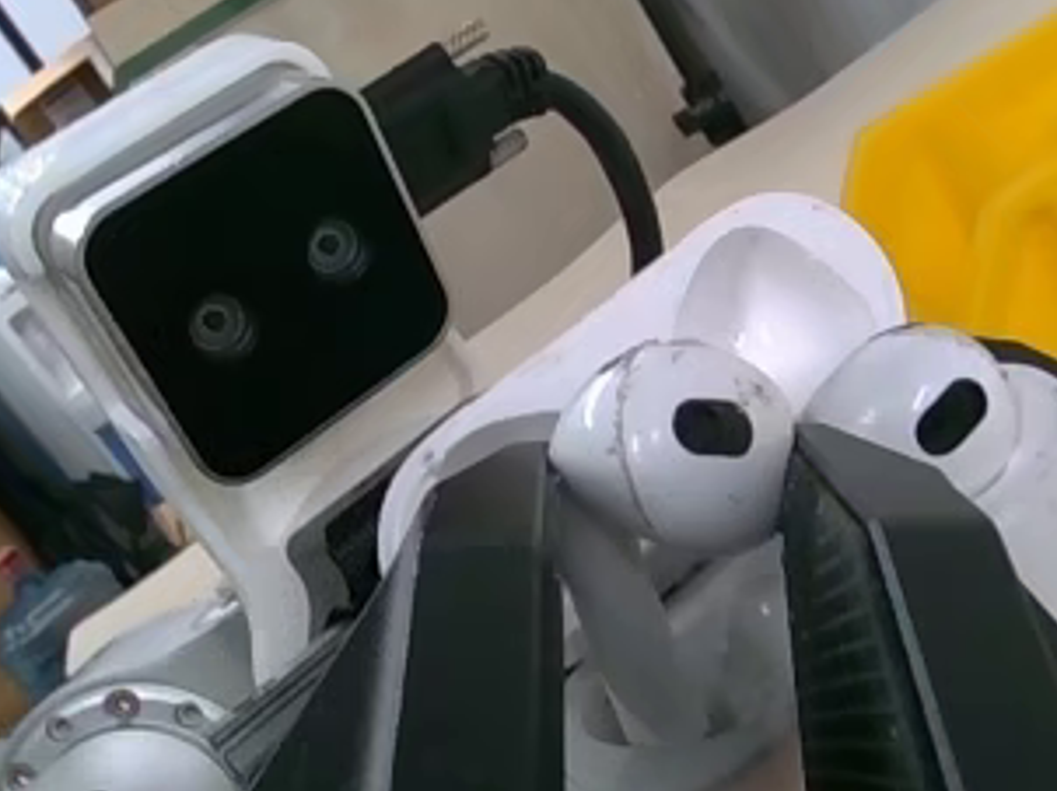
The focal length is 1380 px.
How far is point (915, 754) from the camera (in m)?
0.07
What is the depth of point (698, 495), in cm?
9.6
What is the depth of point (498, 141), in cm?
22.2
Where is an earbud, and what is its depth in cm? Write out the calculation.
Location: (673, 446)
Edge pixels: (566, 415), (783, 469)
Apparent size = √((783 - 566)² + (469 - 415)²) = 224 px
Real size ≈ 1.6 cm
Distance from the camera = focal length · real size / apparent size = 1380 · 1.6 / 224 = 9.9 cm
